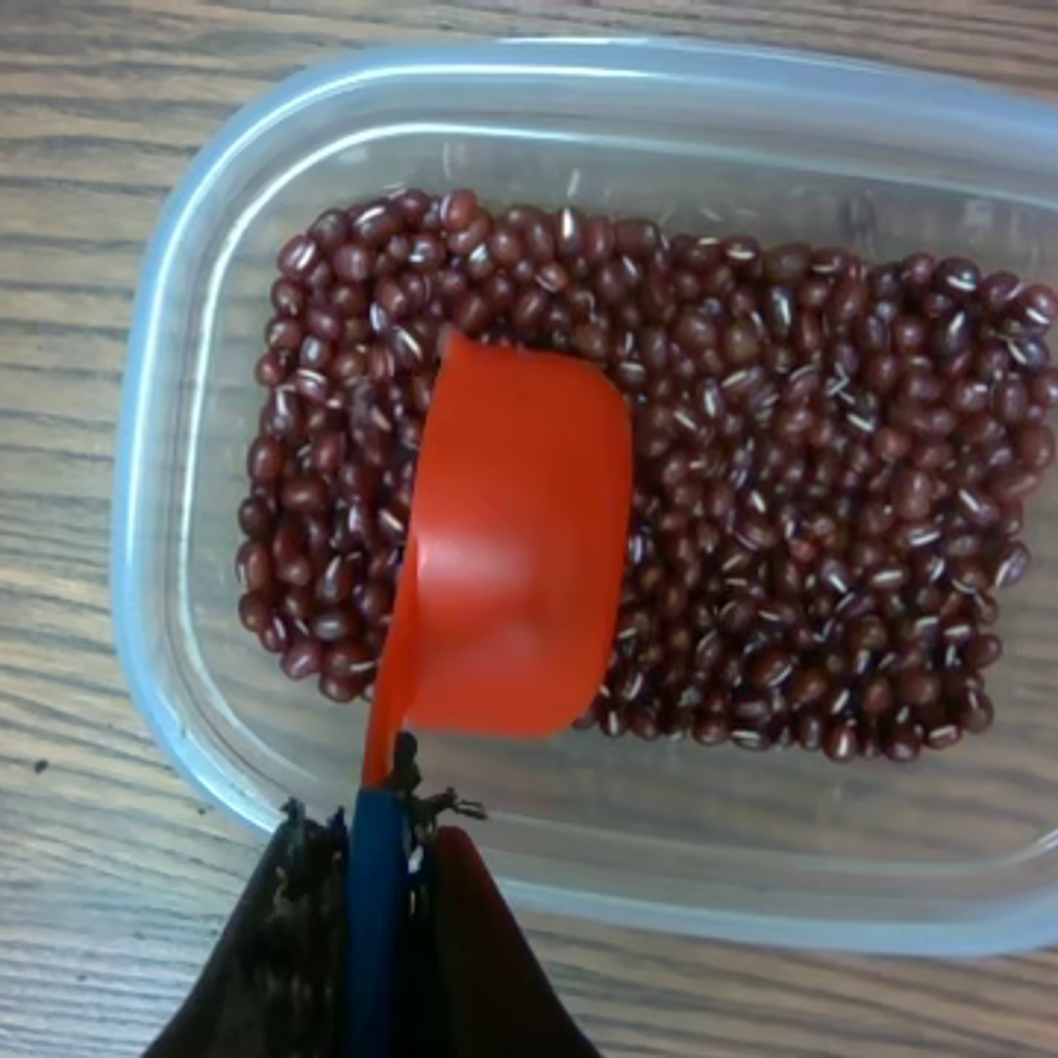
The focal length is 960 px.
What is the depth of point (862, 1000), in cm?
21.0
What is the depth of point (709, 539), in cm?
17.6
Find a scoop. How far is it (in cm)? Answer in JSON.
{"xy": [506, 606], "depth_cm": 12.6}
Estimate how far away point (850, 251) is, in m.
0.158
